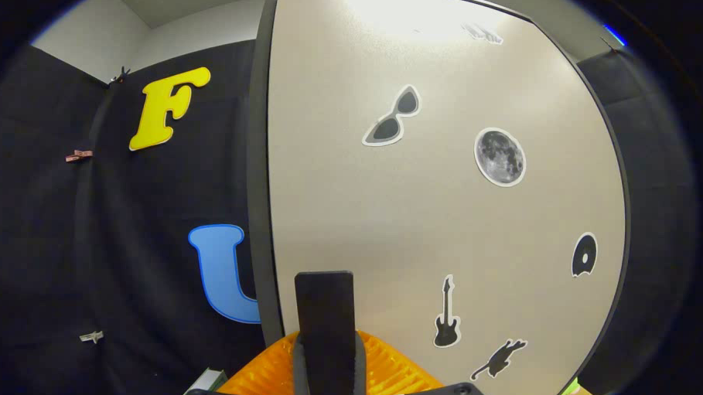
### Compute the norm of the vector from point (x=503, y=325) to the point @ (x=325, y=345).
That's roughly 14.3 cm.

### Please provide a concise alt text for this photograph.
A pale metallic panel bears assorted cut-out pictures beside dark fabric with large colourful letters.

### What's the distance between point (x=523, y=120) and point (x=385, y=306)?
Best guess: 20.2 cm.

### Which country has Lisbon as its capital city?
Lisbon is the capital city of Portugal.

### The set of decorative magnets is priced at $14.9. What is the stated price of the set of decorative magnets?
The stated price of the set is $14.9.

### What's the camera's distance to the point @ (x=325, y=345)?
I'd estimate 11.1 cm.

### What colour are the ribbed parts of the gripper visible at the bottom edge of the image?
The ribbed parts of the gripper are orange.

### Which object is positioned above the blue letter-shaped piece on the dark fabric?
The yellow letter F

